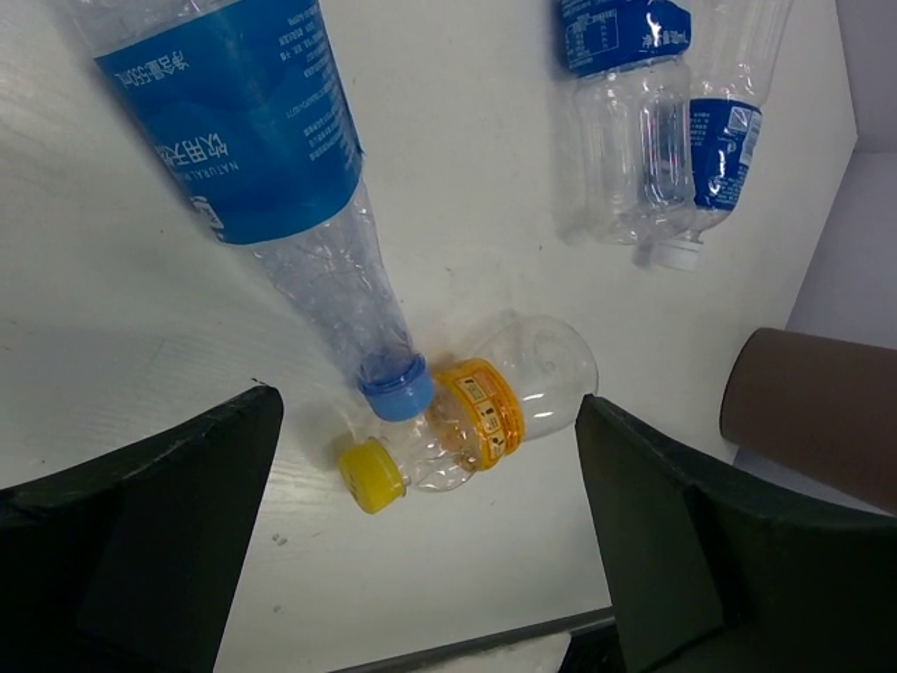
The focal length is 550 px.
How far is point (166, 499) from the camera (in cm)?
9.1
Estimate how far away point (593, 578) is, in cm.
54.9
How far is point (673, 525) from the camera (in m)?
0.086
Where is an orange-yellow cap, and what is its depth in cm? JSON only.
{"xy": [372, 474], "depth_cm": 25.3}
